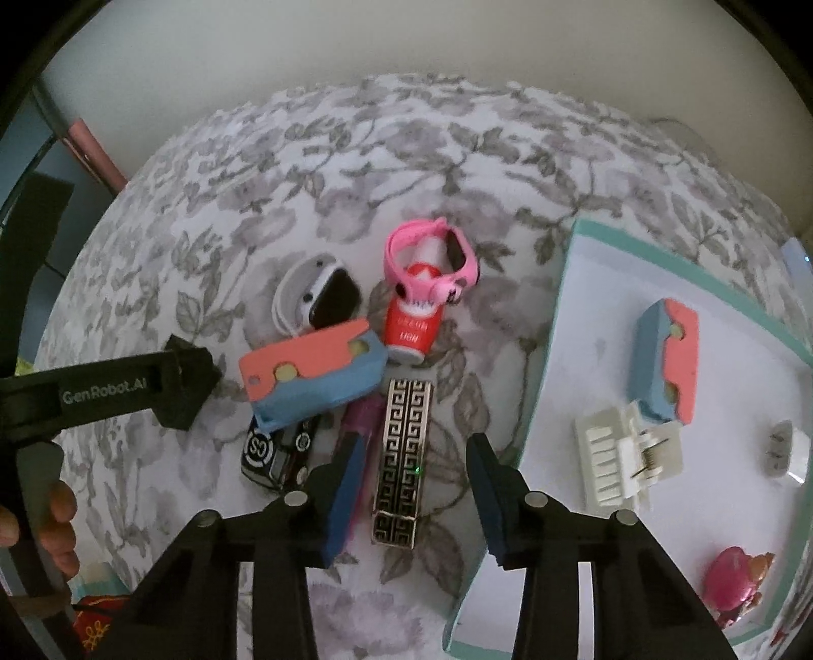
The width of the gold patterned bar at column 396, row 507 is 1.9 centimetres.
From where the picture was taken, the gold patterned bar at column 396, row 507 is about 12.9 centimetres away.
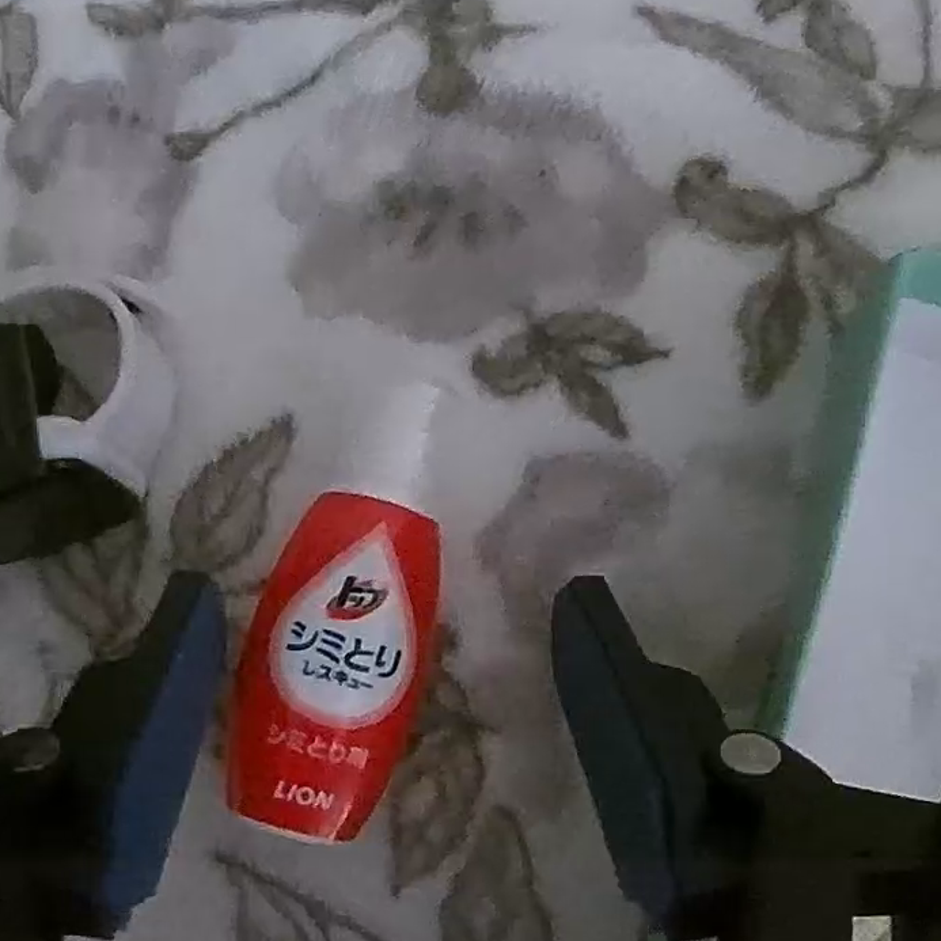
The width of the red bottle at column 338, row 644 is 2.6 centimetres.
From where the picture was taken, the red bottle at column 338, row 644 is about 11.7 centimetres away.
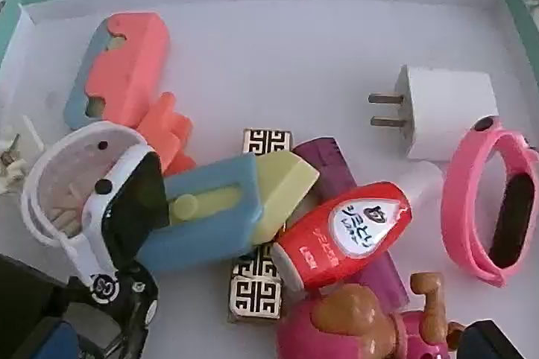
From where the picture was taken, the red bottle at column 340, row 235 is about 16.1 centimetres away.
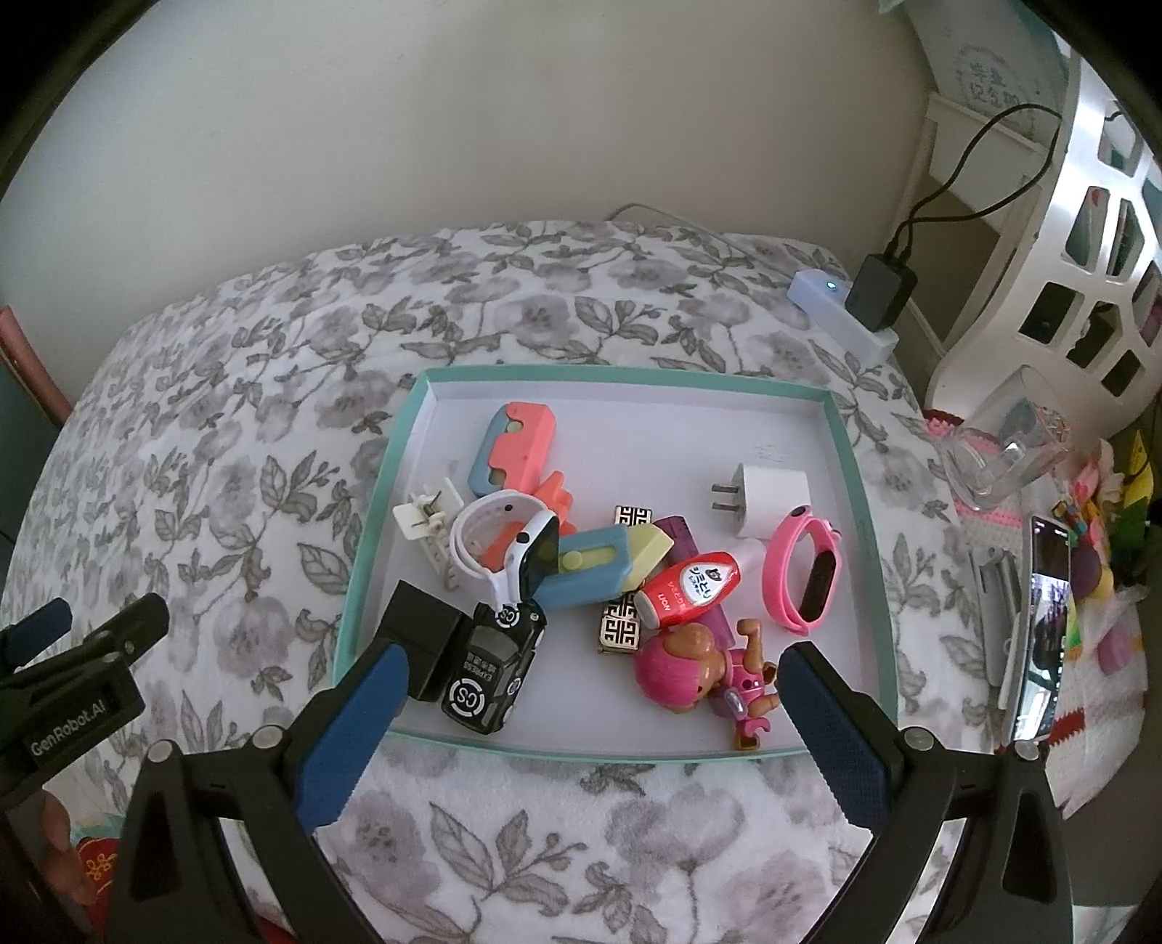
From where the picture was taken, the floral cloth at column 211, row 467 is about 29.5 centimetres away.
